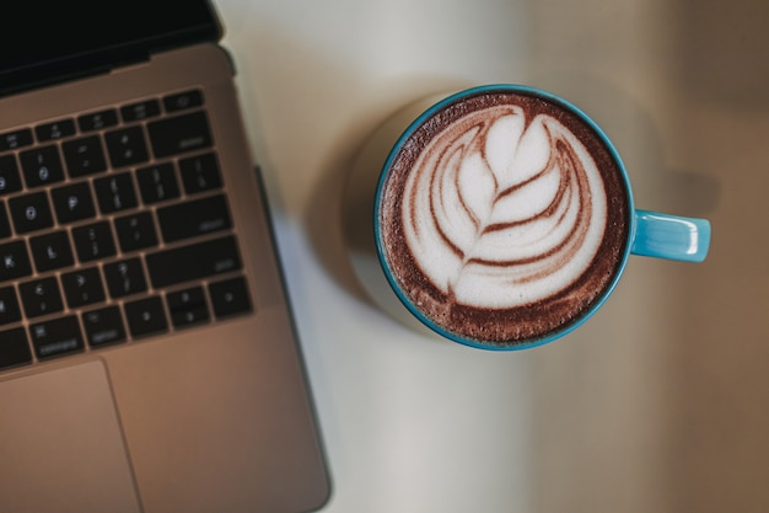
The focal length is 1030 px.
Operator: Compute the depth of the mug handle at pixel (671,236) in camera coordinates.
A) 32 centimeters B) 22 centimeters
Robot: A
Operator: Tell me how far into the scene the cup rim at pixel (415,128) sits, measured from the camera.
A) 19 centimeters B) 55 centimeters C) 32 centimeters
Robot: C
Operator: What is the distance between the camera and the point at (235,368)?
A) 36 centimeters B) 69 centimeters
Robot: A
